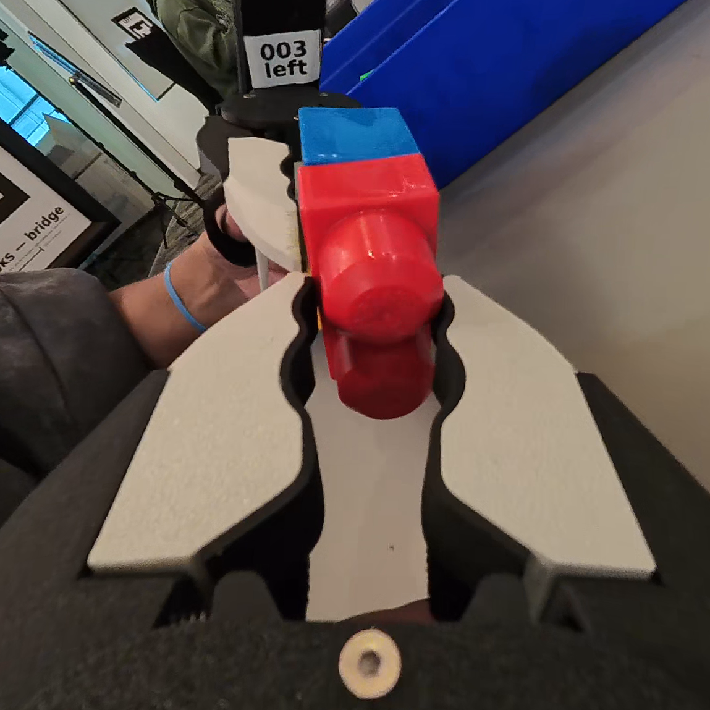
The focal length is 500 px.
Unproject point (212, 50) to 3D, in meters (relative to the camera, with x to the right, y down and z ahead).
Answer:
(-0.467, -1.024, 1.601)

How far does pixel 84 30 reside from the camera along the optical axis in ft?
13.830

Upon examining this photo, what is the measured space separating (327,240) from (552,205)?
0.219 meters

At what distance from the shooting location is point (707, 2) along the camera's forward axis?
298mm

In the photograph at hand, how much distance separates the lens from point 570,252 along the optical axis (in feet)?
0.823

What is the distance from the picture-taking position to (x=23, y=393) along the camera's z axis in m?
0.380

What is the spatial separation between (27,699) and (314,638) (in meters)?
0.029

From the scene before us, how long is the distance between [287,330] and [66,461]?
0.044m

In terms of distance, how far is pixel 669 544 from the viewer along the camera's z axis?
0.065 meters

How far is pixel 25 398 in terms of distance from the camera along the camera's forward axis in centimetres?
37.9

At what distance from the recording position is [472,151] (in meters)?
0.355

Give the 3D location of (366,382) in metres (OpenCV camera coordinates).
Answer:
(0.003, 0.006, 0.118)

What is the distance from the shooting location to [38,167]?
24.09 inches

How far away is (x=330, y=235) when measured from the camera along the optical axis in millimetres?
112

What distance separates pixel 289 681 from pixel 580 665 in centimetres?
2.9

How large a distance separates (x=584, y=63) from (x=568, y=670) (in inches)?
15.37

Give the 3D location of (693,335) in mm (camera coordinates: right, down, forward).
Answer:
(131, -9, 186)
